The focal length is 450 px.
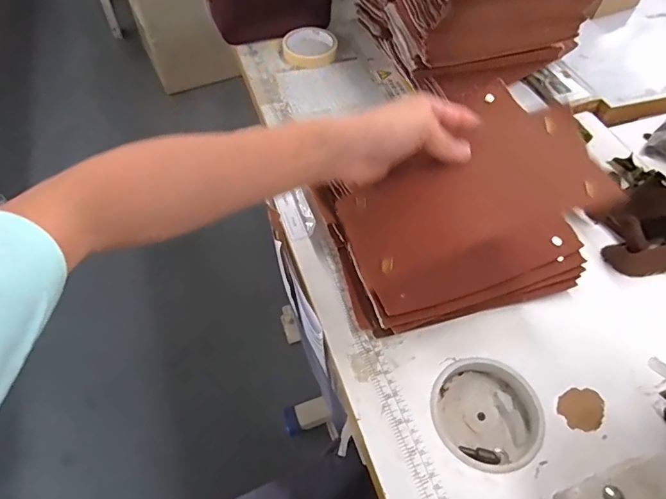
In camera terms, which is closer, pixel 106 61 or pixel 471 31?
pixel 471 31

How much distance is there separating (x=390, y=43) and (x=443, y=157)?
15.21 inches

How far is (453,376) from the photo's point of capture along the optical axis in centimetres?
48.0

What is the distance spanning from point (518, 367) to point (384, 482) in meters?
0.184

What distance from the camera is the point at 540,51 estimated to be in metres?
0.675

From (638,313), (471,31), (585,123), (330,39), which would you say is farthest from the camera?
(330,39)

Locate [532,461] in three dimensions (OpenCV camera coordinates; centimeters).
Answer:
(18.5, 19.7, 41.6)

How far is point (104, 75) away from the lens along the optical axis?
5.912ft

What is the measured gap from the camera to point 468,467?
413 millimetres

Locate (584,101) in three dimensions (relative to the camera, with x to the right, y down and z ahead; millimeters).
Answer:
(382, -224, 681)

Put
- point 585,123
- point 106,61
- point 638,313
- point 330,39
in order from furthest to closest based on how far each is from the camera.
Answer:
point 106,61 > point 330,39 > point 585,123 > point 638,313

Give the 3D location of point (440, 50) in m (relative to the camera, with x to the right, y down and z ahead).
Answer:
(0.143, -0.264, 0.597)

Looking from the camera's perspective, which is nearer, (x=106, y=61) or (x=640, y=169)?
(x=640, y=169)

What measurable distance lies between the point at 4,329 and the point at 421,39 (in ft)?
1.834

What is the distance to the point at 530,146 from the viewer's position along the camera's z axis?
0.417 meters

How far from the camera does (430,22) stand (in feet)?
1.885

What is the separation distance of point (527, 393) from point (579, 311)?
11.7 cm

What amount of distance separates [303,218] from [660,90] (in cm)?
60.6

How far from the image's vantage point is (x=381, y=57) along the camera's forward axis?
0.766 m

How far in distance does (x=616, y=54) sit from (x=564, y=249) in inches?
18.72

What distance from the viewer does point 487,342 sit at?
48.4 centimetres

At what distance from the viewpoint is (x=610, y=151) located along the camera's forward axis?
2.029 ft

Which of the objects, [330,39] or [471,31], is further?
[330,39]
